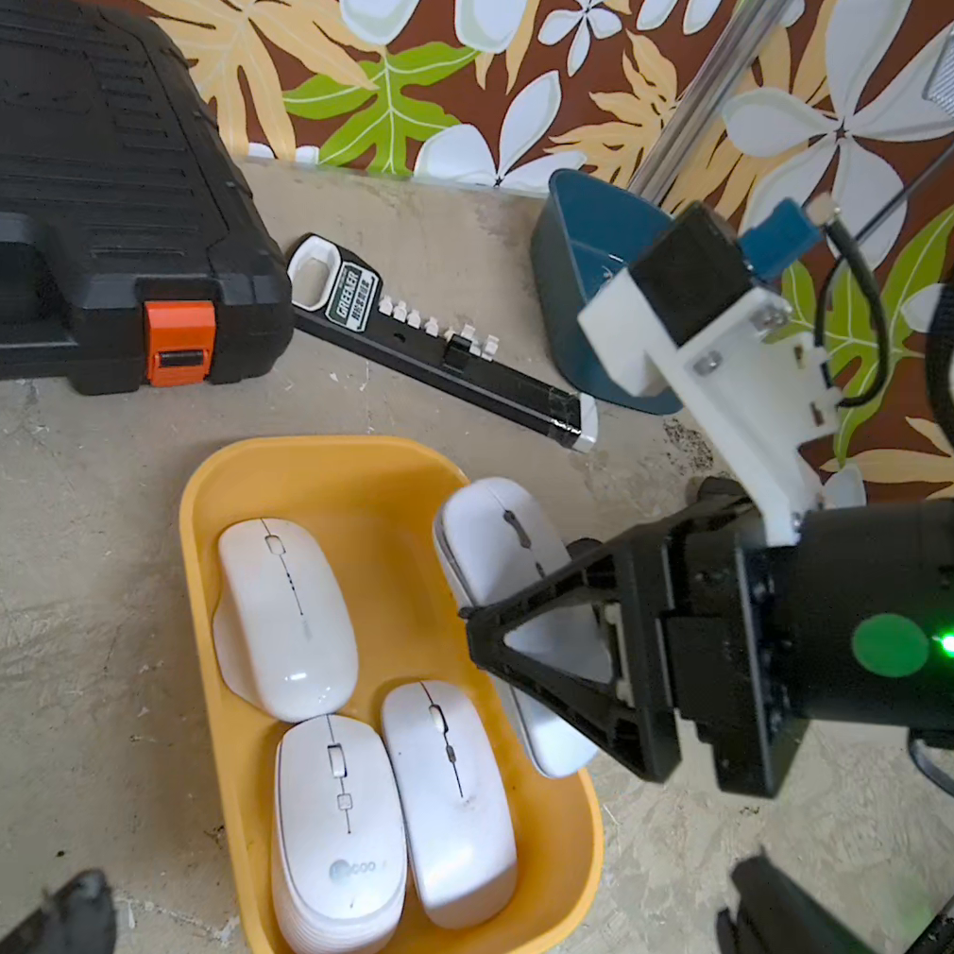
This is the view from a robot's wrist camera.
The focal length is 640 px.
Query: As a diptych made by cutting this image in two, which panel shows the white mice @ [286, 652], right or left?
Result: Left.
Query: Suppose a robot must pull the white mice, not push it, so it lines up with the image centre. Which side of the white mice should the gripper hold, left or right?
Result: Right.
